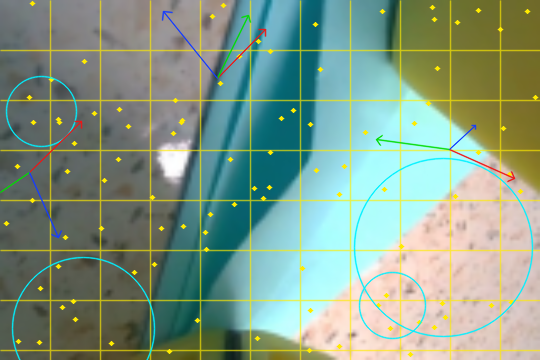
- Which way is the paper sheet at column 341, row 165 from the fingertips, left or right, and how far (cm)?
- 1.8 cm to the right.
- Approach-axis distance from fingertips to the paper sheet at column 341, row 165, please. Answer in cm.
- 1.6 cm.
